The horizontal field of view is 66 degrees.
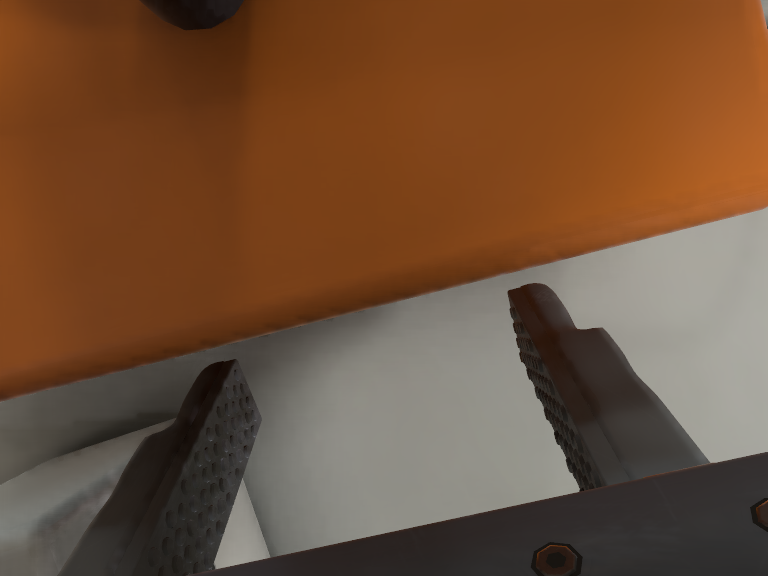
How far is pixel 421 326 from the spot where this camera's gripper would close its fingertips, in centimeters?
7.6

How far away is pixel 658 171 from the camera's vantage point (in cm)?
7.5

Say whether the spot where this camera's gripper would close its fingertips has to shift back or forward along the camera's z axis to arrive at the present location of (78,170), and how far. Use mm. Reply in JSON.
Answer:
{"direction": "back", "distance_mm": 73}

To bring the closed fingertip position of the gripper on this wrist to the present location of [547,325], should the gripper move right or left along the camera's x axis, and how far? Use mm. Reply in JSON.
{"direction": "right", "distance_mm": 36}

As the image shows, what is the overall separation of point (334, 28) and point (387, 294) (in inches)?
1.41

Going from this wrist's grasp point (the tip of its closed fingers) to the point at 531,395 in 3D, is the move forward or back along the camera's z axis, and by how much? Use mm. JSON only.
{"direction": "forward", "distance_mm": 72}

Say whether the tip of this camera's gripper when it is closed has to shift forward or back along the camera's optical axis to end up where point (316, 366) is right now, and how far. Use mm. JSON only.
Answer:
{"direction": "forward", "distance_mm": 79}

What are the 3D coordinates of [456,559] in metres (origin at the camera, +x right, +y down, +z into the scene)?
(0.007, 0.028, 0.060)

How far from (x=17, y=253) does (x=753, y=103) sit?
0.10m

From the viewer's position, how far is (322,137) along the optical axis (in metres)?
0.08

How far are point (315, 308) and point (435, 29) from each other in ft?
0.13

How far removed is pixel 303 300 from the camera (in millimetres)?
81

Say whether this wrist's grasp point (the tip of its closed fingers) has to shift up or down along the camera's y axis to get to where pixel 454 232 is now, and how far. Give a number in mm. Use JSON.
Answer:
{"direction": "up", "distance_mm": 25}

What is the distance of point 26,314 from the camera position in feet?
0.28

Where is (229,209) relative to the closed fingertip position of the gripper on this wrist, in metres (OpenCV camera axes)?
(-0.020, -0.029, -0.075)

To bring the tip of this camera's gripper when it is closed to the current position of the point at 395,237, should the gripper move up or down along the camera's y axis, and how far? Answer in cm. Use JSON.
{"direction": "up", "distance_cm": 2.5}

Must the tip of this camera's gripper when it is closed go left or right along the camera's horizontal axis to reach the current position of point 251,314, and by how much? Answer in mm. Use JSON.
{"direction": "left", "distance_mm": 17}

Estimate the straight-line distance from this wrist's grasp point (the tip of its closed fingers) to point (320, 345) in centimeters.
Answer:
8.2

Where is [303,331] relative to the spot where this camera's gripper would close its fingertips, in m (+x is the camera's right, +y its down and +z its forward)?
(-0.031, -0.001, 0.079)

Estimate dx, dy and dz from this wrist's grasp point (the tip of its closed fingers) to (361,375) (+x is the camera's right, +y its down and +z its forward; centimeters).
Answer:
(-0.8, 1.6, 7.8)
